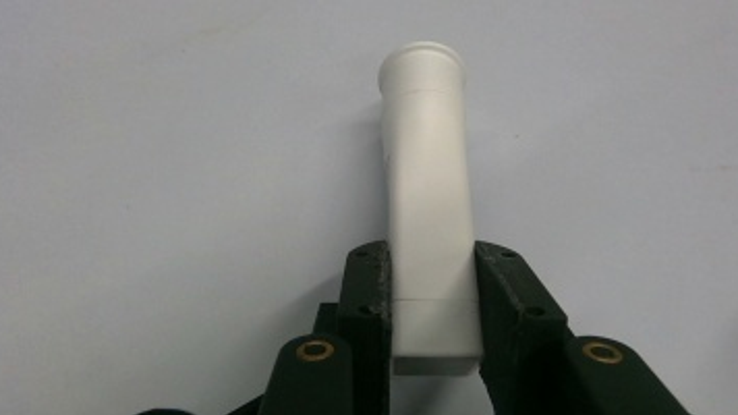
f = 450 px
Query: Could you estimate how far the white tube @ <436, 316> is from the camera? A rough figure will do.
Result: Maybe 9 cm.
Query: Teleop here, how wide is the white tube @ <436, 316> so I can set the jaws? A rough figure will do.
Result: Probably around 2 cm.
